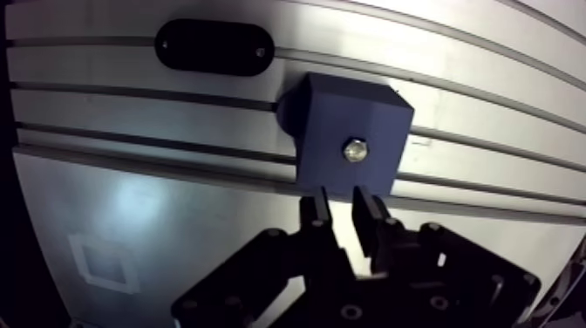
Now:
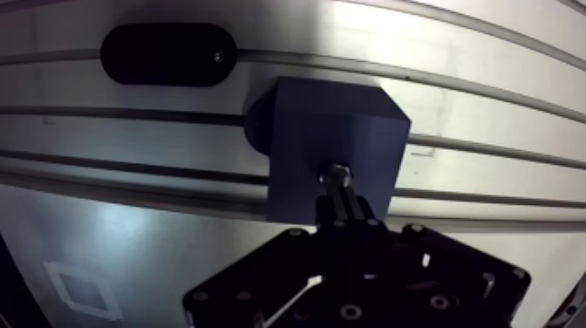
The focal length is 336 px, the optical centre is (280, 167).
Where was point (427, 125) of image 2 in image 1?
[426, 119]
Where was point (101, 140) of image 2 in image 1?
[144, 118]
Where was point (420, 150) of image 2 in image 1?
[419, 140]
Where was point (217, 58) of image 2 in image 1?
[259, 54]
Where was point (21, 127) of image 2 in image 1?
[63, 104]
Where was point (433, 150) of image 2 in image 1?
[430, 141]
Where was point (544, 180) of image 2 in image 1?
[526, 173]
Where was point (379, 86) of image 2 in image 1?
[388, 85]
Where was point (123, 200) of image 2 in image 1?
[159, 173]
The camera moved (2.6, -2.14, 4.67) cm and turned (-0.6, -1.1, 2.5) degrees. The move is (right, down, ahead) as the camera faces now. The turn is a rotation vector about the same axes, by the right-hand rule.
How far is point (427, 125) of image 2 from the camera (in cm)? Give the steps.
Same point in image 1: (426, 119)
Lens distortion: too large to triangulate
Depth ≈ 24.1 cm
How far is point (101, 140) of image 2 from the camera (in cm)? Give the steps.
Same point in image 1: (144, 118)
Lens distortion: too large to triangulate
Depth ≈ 25.7 cm
